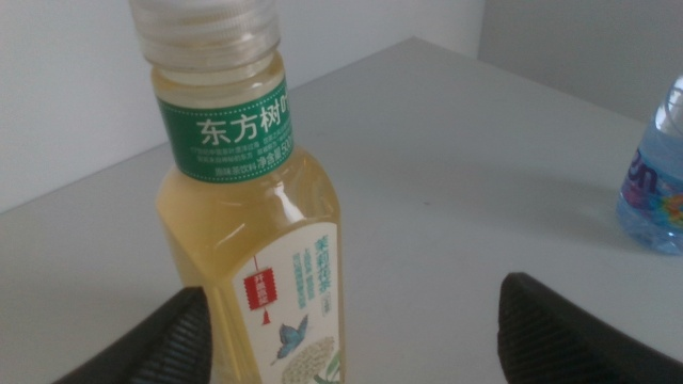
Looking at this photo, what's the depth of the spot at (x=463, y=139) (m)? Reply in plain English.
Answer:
I'd say 0.462m.
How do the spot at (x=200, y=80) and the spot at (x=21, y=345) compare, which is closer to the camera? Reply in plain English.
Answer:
Going with the spot at (x=200, y=80).
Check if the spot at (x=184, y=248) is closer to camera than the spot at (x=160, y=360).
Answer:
Nope.
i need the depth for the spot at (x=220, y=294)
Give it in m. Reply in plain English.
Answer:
The depth is 0.158m.
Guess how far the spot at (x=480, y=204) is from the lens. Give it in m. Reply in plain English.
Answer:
That's 0.384m.
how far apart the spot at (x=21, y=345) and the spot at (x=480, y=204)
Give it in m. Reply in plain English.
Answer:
Estimated: 0.327m.
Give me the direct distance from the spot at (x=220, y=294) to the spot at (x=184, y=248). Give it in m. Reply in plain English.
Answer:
~0.019m
